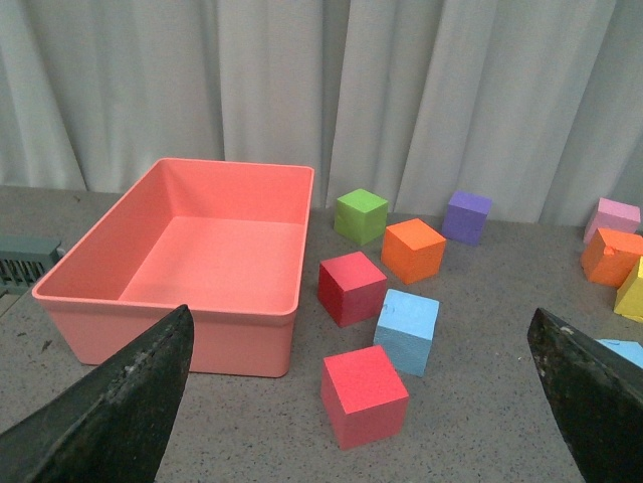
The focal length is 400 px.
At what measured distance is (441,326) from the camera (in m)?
0.49

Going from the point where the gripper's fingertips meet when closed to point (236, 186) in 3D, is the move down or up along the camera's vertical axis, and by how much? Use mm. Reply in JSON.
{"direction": "up", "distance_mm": 115}

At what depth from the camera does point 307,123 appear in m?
0.66

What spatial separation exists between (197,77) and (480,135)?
1.539 feet

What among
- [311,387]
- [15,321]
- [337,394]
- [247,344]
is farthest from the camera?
[15,321]

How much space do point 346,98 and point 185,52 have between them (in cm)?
25.9

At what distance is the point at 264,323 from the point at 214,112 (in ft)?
1.50

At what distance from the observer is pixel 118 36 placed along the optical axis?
0.62 metres

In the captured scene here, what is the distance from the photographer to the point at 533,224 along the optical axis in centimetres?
72.7

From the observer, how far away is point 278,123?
66.0cm

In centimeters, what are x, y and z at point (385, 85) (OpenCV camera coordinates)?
(10.0, -25.1, 61.9)

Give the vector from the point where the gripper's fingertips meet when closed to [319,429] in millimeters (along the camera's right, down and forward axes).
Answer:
(-11, 151, 270)

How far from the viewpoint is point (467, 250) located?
64.3 cm

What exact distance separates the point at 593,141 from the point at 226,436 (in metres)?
0.70

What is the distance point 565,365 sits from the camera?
0.281 feet

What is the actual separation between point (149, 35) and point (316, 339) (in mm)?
510

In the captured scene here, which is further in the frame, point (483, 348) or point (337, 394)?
point (483, 348)

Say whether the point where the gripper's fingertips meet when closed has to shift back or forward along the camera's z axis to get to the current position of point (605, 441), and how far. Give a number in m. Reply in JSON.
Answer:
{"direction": "back", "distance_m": 0.026}

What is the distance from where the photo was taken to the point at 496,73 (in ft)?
1.99

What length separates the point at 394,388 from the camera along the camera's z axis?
1.130ft

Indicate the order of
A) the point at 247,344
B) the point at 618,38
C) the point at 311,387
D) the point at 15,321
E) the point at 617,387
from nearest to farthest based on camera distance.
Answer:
the point at 617,387 → the point at 247,344 → the point at 311,387 → the point at 15,321 → the point at 618,38

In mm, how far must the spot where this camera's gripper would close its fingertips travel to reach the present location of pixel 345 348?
366

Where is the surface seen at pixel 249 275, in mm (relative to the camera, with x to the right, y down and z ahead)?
(-98, 38, 552)

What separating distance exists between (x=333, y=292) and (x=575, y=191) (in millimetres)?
514

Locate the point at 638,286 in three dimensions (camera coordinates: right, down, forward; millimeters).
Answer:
(406, 50, 508)

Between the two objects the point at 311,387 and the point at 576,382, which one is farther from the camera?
the point at 311,387

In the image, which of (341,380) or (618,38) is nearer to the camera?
(341,380)
